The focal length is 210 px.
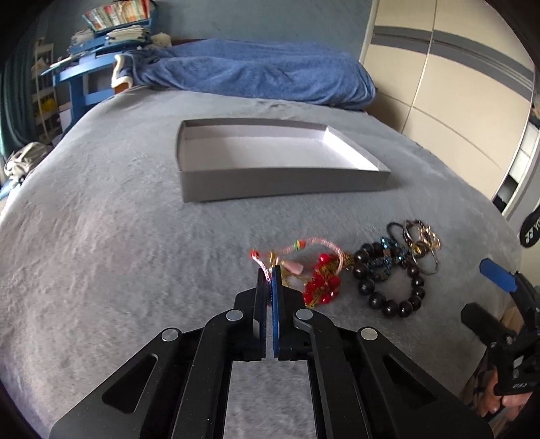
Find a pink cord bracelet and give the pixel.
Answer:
(314,243)

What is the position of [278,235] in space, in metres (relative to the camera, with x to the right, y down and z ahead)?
(0.008, 0.011, 0.190)

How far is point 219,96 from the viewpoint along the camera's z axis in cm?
68.6

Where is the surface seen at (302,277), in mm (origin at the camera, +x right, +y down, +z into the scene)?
(26, 42, 159)

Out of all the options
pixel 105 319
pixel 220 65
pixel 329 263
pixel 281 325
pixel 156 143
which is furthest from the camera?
pixel 220 65

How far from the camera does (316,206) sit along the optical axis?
234 mm

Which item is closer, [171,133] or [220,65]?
[171,133]

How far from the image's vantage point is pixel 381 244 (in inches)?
7.39

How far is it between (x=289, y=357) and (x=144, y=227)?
0.550 feet

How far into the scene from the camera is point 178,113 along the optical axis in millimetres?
455

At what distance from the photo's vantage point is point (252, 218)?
20.1cm

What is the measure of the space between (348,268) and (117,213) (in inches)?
9.13

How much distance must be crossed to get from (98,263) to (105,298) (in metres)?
0.037

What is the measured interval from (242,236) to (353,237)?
114mm

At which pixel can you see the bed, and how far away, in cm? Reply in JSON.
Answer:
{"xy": [117, 236], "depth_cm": 15.4}

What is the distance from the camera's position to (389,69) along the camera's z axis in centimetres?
122.9

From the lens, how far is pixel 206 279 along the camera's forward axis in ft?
0.472

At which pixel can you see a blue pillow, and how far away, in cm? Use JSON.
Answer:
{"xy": [255, 73], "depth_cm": 81.3}

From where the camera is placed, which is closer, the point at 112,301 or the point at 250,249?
the point at 112,301

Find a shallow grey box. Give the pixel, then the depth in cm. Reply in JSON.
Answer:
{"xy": [279, 185], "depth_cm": 22.3}

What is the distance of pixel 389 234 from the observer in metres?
0.218
